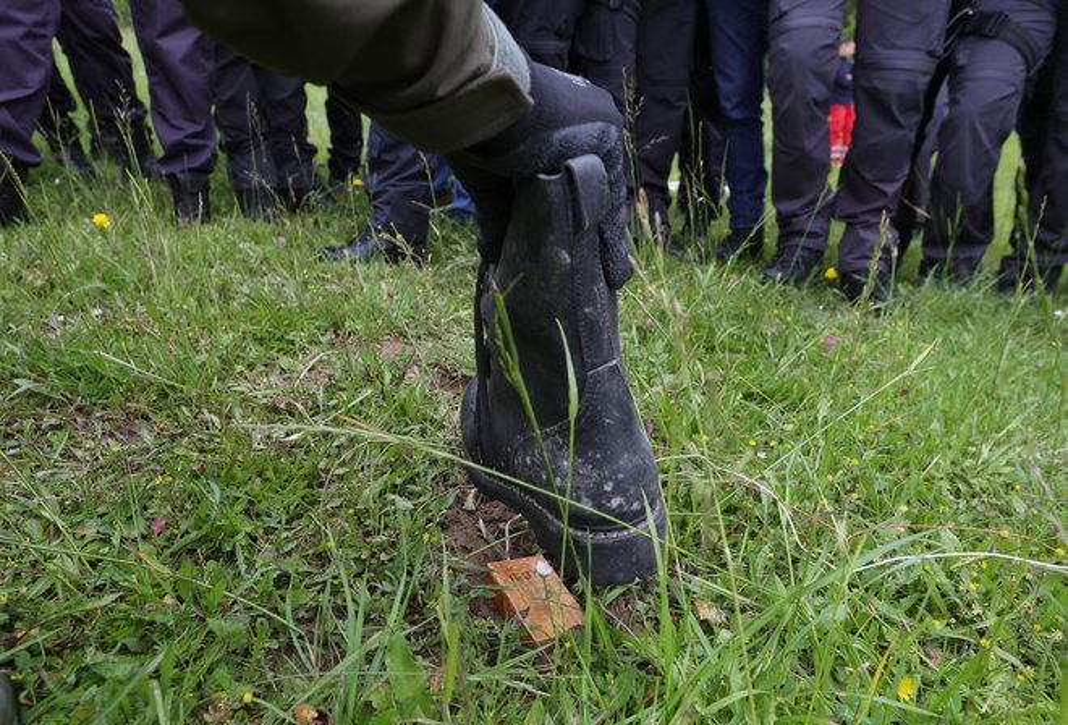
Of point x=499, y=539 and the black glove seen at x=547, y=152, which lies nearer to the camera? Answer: black glove seen at x=547, y=152
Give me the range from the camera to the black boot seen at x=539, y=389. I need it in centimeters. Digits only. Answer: 55.4
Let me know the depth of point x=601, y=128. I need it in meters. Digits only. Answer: 0.515
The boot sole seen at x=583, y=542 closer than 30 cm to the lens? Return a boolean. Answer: false
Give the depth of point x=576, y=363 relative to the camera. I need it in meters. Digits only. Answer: 0.539
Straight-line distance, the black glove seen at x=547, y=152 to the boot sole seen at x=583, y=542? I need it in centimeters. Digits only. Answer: 20.9
